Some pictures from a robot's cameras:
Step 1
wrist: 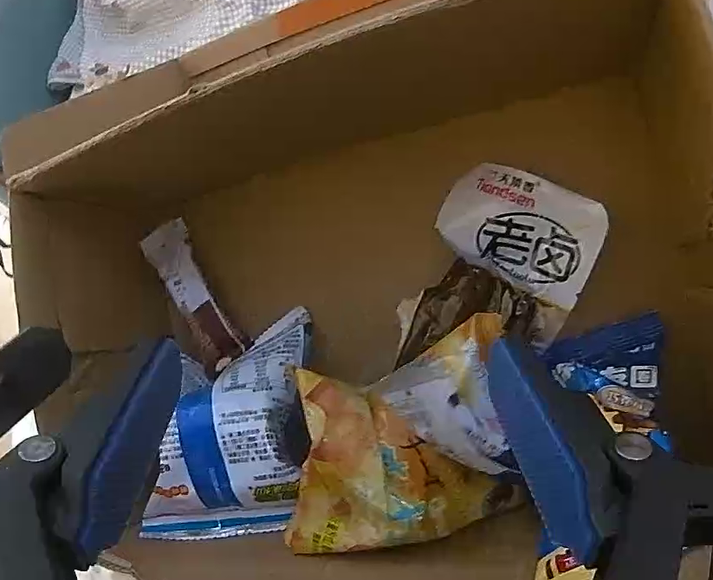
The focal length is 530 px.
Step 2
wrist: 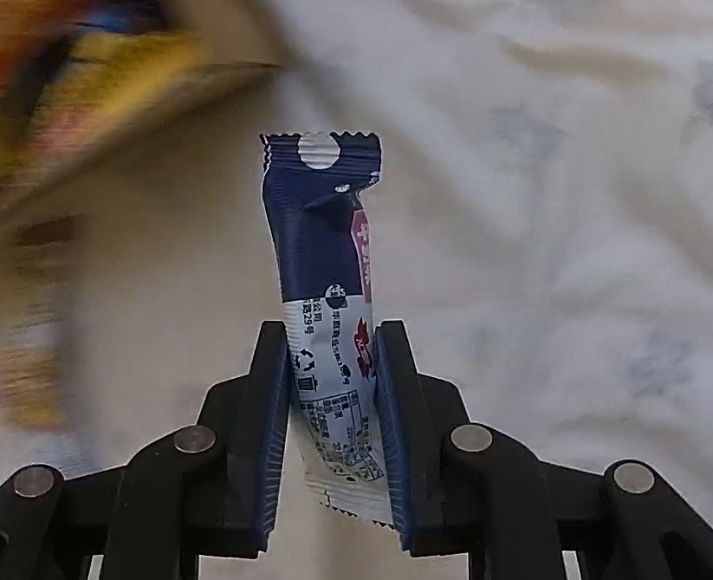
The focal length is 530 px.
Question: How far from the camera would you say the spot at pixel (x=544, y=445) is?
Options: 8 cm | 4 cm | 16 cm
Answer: 16 cm

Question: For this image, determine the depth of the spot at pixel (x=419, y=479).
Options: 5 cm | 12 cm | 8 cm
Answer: 8 cm

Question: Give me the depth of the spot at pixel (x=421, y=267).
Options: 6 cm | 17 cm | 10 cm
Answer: 17 cm

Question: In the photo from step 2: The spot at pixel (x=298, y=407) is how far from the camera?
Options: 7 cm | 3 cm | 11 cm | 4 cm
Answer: 11 cm

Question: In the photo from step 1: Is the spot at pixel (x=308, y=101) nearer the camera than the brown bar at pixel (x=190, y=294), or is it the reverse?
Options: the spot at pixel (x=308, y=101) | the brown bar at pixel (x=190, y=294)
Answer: the spot at pixel (x=308, y=101)

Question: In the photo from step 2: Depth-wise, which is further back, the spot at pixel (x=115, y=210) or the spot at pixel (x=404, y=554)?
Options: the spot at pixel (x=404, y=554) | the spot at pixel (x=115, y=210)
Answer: the spot at pixel (x=115, y=210)

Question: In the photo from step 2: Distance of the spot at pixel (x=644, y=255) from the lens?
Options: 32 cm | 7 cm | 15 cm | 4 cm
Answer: 15 cm

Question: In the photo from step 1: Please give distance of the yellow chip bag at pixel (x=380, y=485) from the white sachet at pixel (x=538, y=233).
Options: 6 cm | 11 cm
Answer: 11 cm

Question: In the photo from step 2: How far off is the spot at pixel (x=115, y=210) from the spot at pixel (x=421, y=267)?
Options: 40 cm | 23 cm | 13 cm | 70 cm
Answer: 13 cm

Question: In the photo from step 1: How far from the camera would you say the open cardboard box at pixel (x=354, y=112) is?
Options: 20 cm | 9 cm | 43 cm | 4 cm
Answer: 20 cm

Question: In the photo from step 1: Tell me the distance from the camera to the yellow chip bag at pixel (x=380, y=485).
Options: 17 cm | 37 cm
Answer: 17 cm

